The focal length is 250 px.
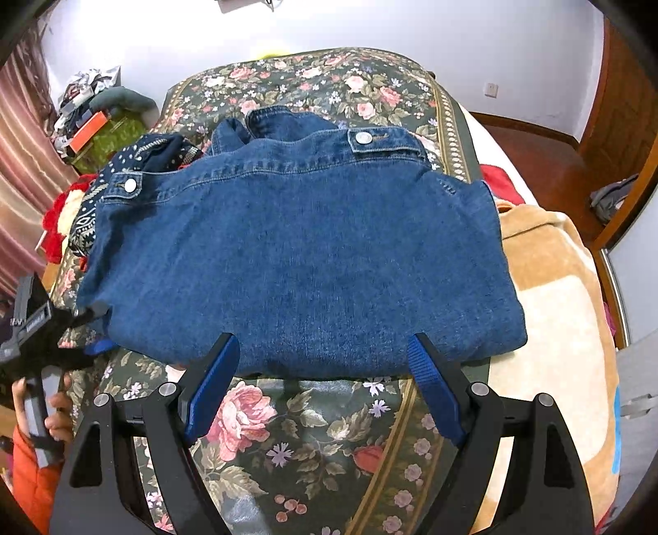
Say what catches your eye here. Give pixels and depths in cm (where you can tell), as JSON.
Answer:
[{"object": "patterned navy garment", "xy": [136, 165], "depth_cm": 29.4}, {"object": "tan blanket", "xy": [555, 288]}, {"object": "floral bedspread", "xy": [313, 428], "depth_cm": 13.7}, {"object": "denim jacket", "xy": [296, 255], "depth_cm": 18.9}]

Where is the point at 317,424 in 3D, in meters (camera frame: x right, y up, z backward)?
(-0.003, -0.094, -0.139)

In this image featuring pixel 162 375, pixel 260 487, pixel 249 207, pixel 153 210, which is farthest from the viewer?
pixel 153 210

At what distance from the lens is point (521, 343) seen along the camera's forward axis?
0.135m

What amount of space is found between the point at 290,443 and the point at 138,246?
0.256 meters

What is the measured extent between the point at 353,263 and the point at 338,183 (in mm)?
85

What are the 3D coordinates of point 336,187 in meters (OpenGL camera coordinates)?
(0.013, 0.077, -0.218)

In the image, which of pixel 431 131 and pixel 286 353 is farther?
pixel 431 131

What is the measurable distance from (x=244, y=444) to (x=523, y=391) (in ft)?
0.668

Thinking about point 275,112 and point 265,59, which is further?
point 265,59

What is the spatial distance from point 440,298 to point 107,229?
0.351m

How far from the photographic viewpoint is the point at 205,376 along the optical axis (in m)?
0.077

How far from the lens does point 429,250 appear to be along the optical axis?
17.9 centimetres

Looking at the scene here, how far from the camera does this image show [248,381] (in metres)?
0.163

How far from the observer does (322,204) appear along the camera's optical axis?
21.1cm

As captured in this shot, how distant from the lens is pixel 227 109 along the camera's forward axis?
45.9 cm

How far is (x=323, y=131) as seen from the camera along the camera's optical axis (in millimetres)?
234

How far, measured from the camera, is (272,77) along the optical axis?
0.492m
